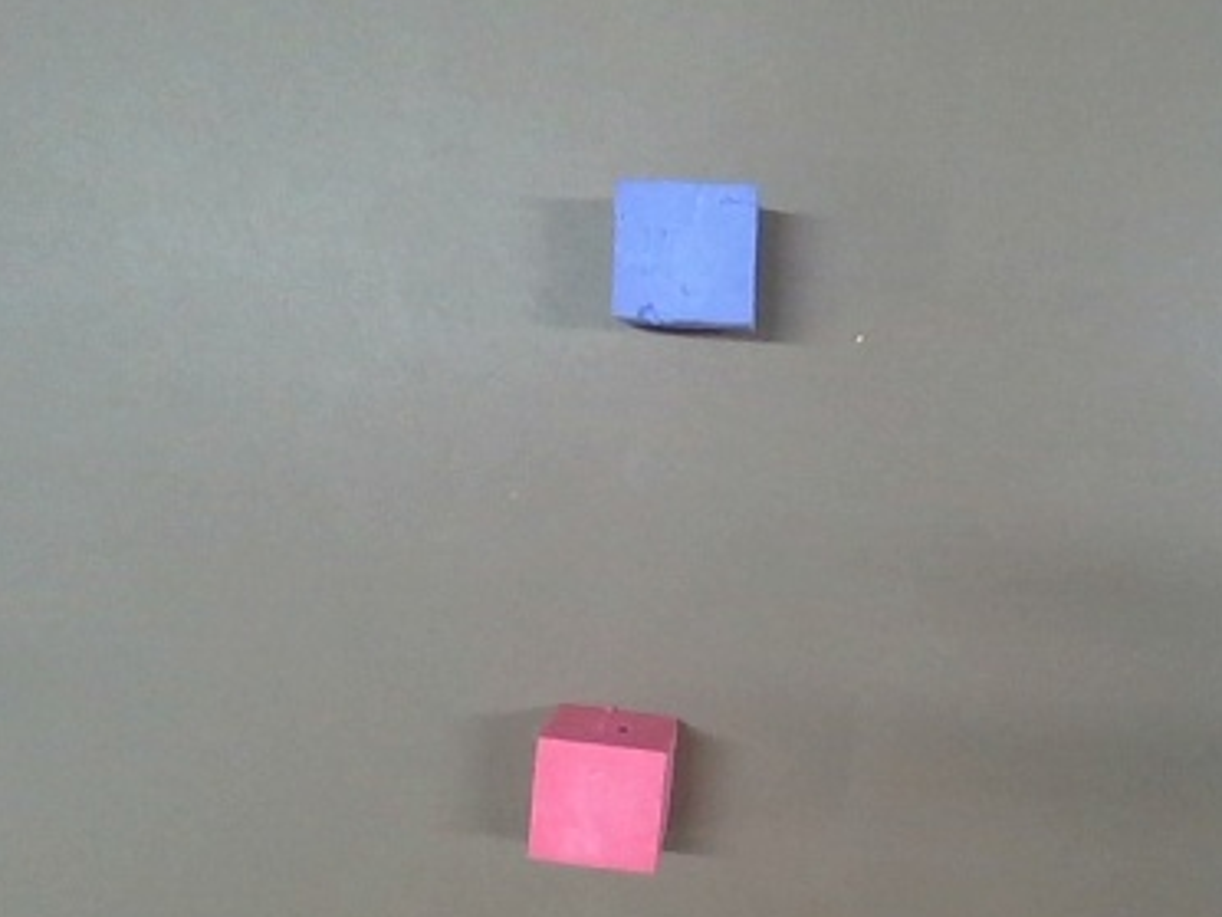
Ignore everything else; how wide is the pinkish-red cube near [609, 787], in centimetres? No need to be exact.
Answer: approximately 7 cm
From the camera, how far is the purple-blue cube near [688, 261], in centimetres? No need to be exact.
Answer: approximately 55 cm
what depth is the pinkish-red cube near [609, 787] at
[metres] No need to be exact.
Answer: approximately 0.59 m
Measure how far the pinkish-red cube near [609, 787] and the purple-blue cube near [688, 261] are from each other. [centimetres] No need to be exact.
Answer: approximately 24 cm
